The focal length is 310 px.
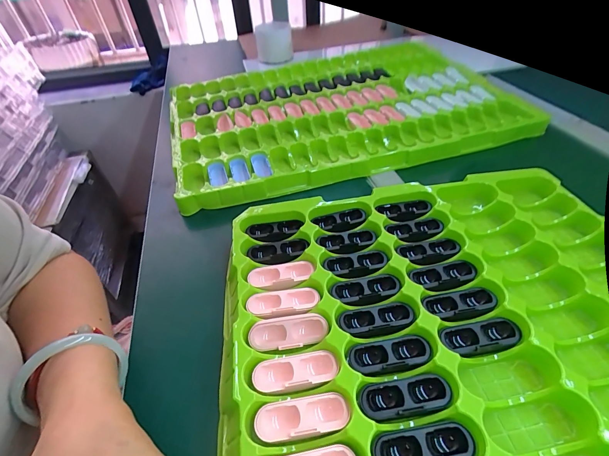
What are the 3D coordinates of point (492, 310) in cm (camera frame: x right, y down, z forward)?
(16.0, 7.0, 26.1)

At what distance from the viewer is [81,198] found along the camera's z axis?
1.077m

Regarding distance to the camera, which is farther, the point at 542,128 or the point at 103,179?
the point at 103,179

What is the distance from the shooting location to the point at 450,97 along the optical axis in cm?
57.4

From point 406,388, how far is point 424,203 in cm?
21.1

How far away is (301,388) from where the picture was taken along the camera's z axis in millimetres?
224

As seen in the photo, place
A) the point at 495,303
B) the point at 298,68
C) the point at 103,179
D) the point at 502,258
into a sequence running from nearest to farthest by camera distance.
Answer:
the point at 495,303, the point at 502,258, the point at 298,68, the point at 103,179

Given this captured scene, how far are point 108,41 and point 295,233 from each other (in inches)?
67.75

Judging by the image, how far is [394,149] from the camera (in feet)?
1.493

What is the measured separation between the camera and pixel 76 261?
0.294m

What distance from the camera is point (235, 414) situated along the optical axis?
216 millimetres

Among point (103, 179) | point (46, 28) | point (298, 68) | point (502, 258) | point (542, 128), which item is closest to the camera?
point (502, 258)

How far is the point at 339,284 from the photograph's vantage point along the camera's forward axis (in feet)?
0.957

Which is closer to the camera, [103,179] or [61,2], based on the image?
[103,179]

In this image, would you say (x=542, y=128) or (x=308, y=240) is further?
(x=542, y=128)

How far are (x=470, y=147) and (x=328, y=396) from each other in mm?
414

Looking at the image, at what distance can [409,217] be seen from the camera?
1.146 feet

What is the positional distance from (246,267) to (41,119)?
94.6cm

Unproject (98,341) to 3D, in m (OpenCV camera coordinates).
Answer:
(-0.140, 0.077, 0.207)

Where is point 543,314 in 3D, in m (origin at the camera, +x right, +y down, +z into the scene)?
(0.211, 0.076, 0.271)

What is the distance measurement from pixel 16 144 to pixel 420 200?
932 millimetres

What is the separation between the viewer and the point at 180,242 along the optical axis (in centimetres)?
41.5

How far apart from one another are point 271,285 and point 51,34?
5.722 ft
